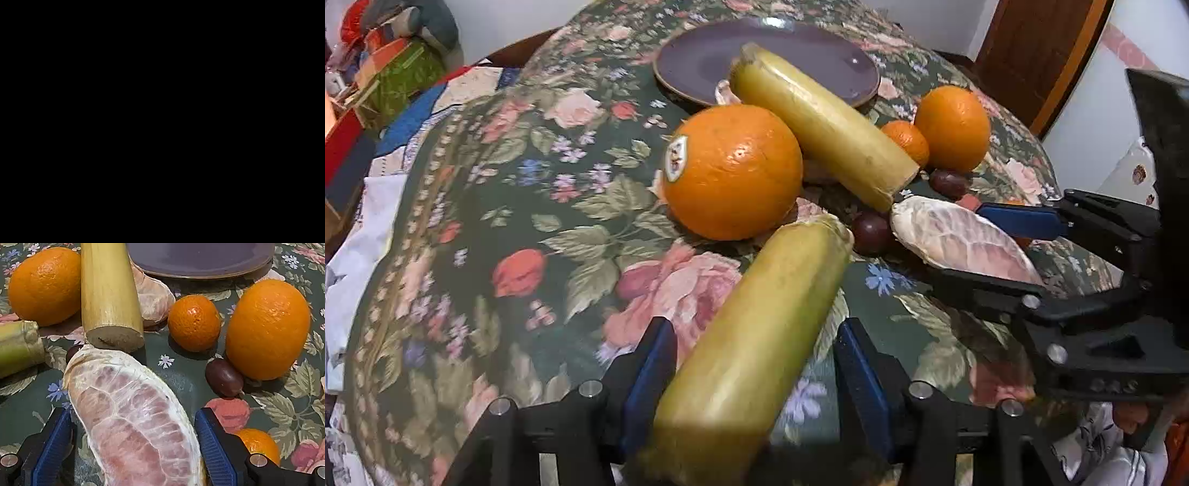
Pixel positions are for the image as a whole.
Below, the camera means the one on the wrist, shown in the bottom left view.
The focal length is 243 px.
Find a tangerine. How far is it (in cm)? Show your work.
Pixel: (194, 321)
Endpoints: (194, 294), (194, 353)
Size in pixels = 353 - 294 = 59 px
Real size: about 3.8 cm
Distance = focal length * real size / size in pixels = 243 * 3.8 / 59 = 15.7 cm
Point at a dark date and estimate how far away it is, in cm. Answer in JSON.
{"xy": [222, 376], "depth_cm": 13.6}
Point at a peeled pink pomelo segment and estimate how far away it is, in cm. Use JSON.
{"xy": [141, 447], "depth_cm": 10.2}
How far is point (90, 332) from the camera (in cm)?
13.0
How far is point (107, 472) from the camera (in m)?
0.100
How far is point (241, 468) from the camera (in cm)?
6.9
